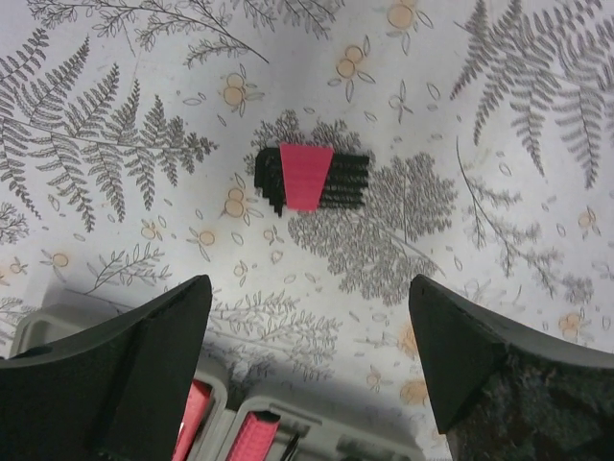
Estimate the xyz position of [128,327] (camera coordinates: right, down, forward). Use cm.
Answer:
(-4.3, 2.2, 8.9)

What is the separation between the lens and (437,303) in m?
0.112

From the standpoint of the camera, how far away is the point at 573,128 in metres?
0.203

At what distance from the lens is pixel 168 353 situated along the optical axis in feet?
0.341

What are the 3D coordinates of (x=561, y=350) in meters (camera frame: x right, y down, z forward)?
(0.049, 0.023, 0.073)

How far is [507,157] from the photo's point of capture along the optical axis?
0.207 metres

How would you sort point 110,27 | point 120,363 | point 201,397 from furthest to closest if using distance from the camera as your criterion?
point 201,397 > point 110,27 > point 120,363

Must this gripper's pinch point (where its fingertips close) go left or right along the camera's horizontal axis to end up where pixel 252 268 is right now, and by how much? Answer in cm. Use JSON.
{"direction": "left", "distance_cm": 3.3}

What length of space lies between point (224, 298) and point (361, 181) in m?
0.105

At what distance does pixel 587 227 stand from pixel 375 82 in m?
0.150

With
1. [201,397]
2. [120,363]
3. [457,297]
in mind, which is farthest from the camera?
[201,397]

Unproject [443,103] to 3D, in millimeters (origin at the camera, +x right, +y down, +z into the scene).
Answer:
(71, -70, 199)

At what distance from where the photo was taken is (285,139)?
7.99 inches

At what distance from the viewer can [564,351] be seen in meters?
0.071

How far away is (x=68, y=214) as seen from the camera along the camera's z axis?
21.1 cm

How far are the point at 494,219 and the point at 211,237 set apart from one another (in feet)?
0.535

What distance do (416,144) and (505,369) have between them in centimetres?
15.2

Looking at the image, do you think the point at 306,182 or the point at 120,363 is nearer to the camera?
the point at 120,363

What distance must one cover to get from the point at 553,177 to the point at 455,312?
6.18 inches

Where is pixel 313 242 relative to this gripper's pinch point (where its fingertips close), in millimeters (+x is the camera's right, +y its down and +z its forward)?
(2, -14, 68)

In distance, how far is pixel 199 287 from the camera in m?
0.131

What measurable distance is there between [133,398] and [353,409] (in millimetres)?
192

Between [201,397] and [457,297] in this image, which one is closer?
[457,297]

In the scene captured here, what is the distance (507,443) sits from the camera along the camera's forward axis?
0.074 m

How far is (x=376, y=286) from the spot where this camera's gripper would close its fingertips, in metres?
0.086

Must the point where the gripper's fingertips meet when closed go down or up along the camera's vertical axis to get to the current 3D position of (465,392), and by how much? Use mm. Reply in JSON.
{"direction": "down", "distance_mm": 21}
